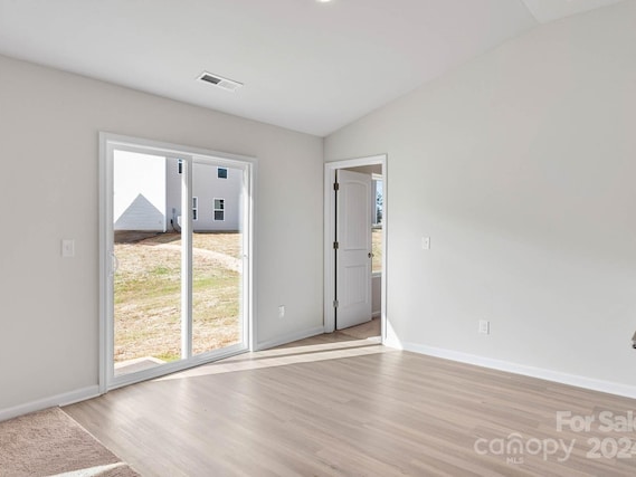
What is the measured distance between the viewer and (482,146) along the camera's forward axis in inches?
159

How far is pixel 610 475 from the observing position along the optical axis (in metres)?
2.27

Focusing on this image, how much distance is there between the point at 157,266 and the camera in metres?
3.74

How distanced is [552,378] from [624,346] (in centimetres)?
61

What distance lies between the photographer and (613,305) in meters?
3.39

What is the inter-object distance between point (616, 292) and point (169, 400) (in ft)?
11.9

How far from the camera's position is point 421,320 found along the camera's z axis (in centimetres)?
448

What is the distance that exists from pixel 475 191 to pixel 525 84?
103cm

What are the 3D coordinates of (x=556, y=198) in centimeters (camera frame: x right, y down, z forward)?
(206, -35, 365)

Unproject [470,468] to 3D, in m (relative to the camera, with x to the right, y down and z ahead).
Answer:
(0.83, 1.26, 2.31)

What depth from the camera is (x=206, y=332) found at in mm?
4185

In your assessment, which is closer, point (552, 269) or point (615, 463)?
point (615, 463)

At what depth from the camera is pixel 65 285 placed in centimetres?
311

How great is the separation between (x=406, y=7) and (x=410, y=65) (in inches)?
35.5

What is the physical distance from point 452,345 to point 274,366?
180cm

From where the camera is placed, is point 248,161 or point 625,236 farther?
point 248,161

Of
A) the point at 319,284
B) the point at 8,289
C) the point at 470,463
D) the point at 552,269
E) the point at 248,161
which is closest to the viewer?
the point at 470,463

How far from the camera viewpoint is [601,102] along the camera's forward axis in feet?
11.2

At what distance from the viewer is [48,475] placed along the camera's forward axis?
7.36ft

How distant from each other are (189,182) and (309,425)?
239 cm

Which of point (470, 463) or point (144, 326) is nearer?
point (470, 463)

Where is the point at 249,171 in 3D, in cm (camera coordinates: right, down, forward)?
(-73, -71, 445)

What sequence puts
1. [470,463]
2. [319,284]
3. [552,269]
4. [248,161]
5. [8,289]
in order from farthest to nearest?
[319,284], [248,161], [552,269], [8,289], [470,463]
